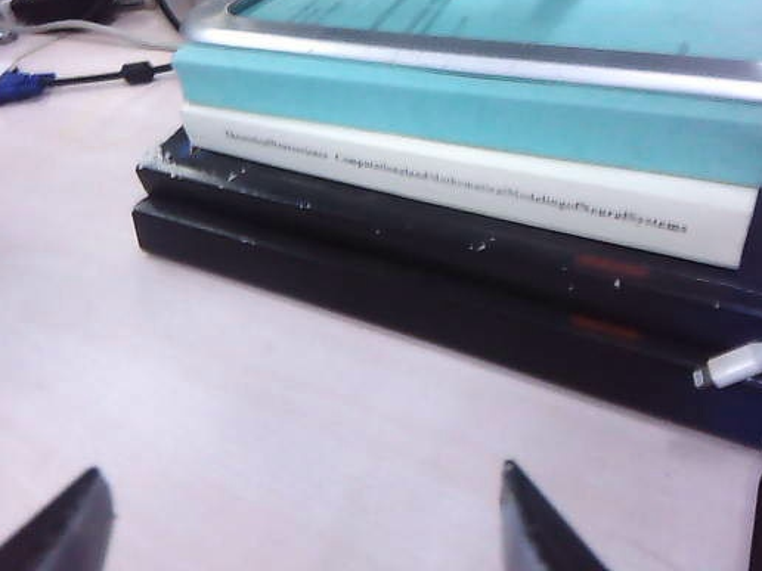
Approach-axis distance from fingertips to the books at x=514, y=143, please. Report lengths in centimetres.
16.9

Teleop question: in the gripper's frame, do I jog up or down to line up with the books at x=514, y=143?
down

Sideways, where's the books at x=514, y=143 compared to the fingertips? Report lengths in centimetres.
right 5.8

